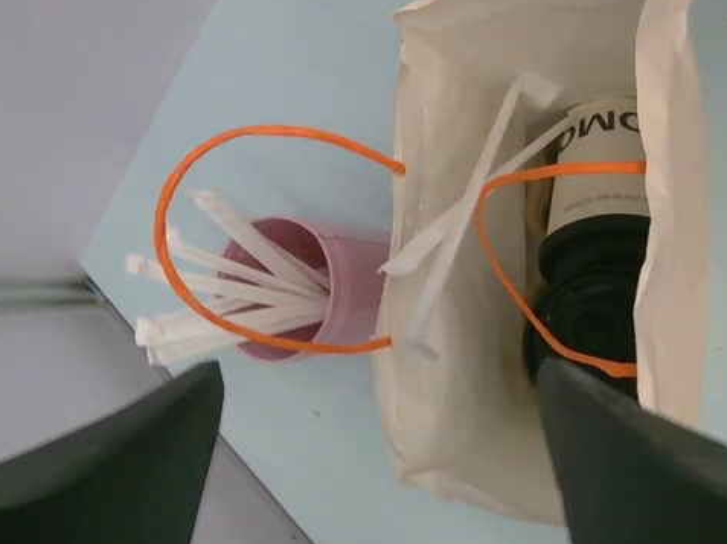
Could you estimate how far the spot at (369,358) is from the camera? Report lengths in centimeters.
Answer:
56.0
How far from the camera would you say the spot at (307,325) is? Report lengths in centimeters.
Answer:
47.0
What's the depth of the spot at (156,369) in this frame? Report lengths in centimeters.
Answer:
74.7
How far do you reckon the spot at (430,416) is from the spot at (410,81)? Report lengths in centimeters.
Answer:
15.4
